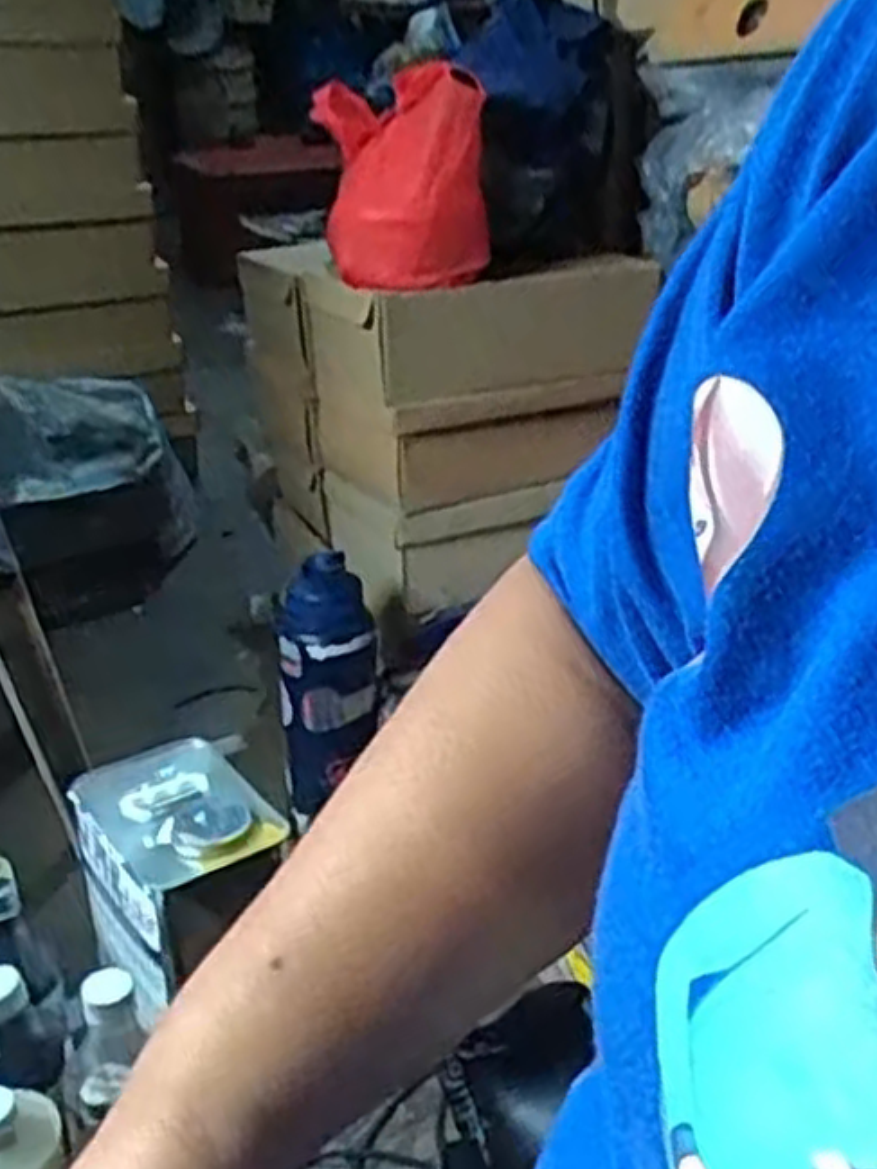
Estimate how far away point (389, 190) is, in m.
1.044
